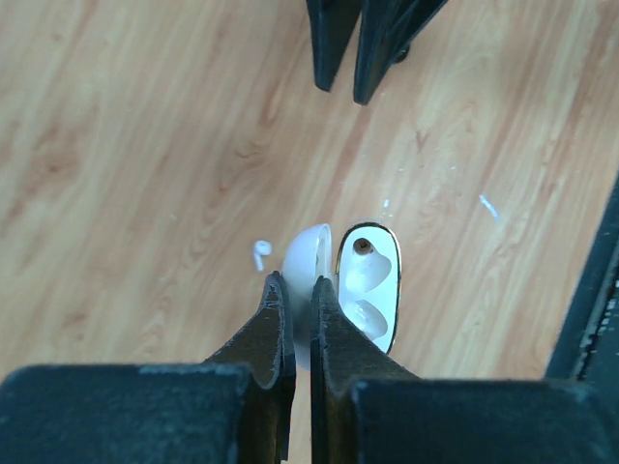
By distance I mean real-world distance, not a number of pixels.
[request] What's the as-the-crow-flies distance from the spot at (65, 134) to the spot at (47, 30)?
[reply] ~0.118 m.
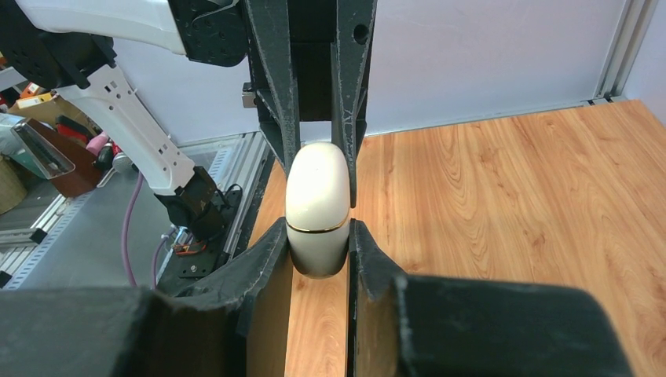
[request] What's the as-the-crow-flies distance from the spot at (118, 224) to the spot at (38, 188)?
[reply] ~2.697 m.
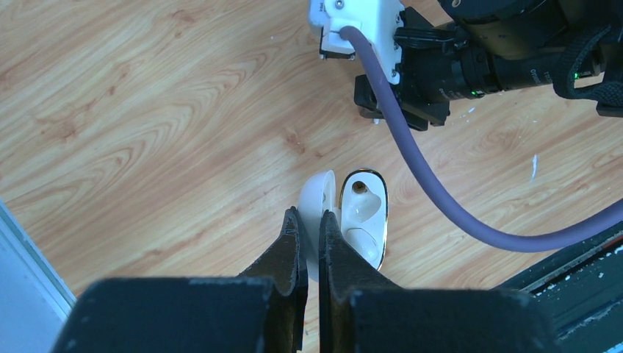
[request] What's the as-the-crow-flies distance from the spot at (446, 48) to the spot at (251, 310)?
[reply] ~0.232 m.
